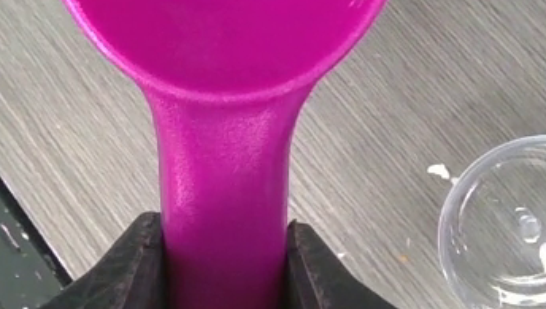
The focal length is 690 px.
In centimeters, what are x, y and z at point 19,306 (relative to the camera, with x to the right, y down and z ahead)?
(-14.5, 8.7, 38.5)

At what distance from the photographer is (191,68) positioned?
0.354 ft

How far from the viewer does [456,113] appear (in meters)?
0.333

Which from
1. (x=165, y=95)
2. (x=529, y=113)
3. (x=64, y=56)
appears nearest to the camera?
(x=165, y=95)

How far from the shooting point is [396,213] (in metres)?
0.340

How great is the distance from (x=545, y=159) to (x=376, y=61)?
91 mm

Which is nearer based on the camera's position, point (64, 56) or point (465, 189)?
point (465, 189)

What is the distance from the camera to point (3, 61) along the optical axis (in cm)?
38.6

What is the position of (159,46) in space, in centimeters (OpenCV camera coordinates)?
(-1.8, -1.7, 10.9)

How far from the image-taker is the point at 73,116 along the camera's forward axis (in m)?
0.377

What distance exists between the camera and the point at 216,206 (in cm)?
11.7

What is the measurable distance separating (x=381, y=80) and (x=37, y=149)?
0.636 feet

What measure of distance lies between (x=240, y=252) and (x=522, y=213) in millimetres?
241

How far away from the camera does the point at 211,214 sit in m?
0.117

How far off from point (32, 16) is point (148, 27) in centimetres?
30.1

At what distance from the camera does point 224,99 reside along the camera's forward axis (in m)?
0.107

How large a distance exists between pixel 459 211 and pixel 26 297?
241 millimetres

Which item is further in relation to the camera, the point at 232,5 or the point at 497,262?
the point at 497,262

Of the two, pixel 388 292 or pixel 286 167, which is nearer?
pixel 286 167

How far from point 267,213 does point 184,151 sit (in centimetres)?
1.8

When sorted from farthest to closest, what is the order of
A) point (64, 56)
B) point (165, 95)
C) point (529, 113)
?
1. point (64, 56)
2. point (529, 113)
3. point (165, 95)

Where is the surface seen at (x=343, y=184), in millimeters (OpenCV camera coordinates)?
(35, 15, 345)

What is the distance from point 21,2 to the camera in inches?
15.09
